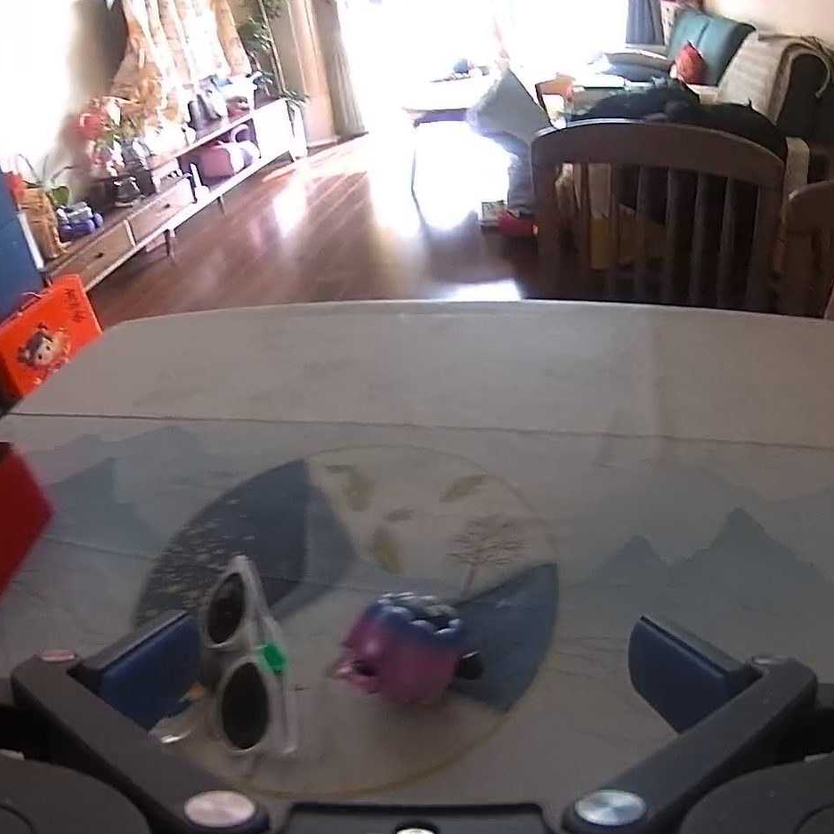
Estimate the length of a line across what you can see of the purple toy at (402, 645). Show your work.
Actual size ≈ 4.9 cm
Opposite edges: (357, 620), (455, 674)
Size in pixels = sqrt((455 - 357)^2 + (674 - 620)^2) = 112 px
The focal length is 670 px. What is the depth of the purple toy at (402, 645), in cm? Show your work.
Distance from the camera = focal length * actual size / size in pixels = 670 * 4.9 / 112 = 29.3 cm
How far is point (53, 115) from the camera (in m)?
2.481
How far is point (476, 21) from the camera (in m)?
3.885
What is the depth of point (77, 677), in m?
0.086
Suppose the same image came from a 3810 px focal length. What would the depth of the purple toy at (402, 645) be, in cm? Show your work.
Distance from the camera = focal length * actual size / size in pixels = 3810 * 4.9 / 112 = 166.7 cm
